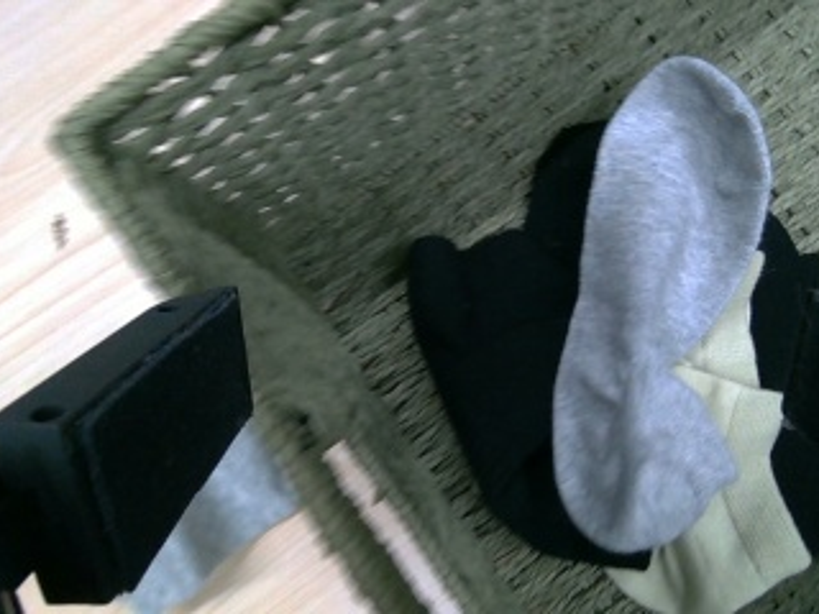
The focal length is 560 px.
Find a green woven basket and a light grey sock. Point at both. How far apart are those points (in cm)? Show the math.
Green woven basket: at (331, 129), depth ≈ 18.3 cm
Light grey sock: at (682, 172), depth ≈ 18.4 cm
Gap across the image ≈ 11.7 cm
Depth gap = 18.4 - 18.3 = 0.1 cm
Distance = √(gap across the image² + depth gap²) = √(11.7² + 0.1²) = 11.7 cm
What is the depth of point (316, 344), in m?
0.184
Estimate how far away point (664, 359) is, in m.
0.167
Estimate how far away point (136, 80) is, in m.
0.125
